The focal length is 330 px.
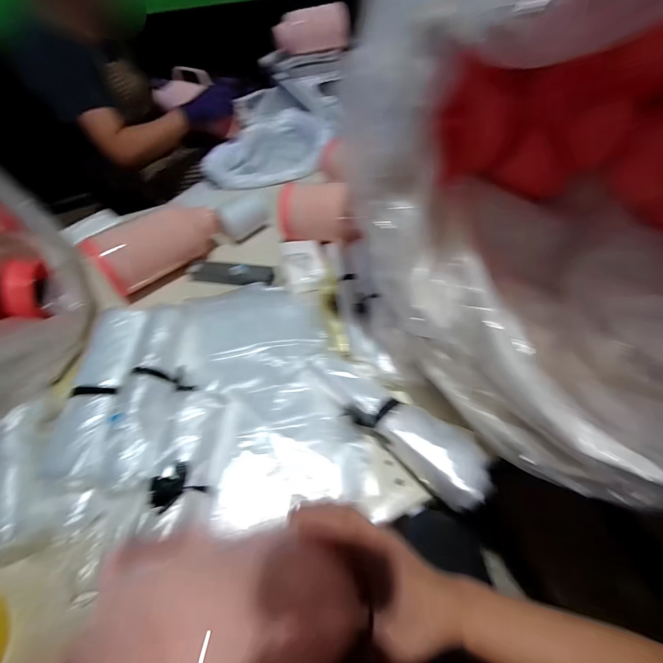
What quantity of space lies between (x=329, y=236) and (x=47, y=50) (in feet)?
3.80

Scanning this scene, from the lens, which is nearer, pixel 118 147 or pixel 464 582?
pixel 464 582

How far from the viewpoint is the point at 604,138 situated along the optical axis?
1.488 ft

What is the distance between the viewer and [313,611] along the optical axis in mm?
259

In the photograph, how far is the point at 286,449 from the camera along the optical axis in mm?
492

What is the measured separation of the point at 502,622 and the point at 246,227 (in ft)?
2.85

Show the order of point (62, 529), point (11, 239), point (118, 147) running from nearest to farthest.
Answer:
point (62, 529) < point (11, 239) < point (118, 147)

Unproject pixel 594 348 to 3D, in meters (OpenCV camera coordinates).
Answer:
(0.331, 0.022, 0.413)

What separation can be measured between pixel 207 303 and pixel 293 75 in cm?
113.7

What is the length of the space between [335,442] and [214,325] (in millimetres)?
329

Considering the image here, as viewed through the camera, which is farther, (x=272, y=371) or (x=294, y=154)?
(x=294, y=154)

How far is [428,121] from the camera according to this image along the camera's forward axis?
0.37 m

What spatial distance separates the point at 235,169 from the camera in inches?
41.45

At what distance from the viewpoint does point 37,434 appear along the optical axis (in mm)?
505

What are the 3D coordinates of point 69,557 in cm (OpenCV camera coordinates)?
(-36.6, 31.6, 45.4)

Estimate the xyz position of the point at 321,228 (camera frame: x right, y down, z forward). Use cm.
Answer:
(-2.7, -25.6, 82.8)

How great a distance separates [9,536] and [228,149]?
107.1 cm

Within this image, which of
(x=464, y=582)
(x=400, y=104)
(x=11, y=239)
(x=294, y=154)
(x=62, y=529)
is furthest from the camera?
(x=294, y=154)

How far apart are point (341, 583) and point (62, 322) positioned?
0.66 meters

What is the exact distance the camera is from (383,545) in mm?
297

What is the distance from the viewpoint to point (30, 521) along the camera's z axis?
1.436ft

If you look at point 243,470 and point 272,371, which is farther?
point 272,371

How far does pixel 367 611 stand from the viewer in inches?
11.16
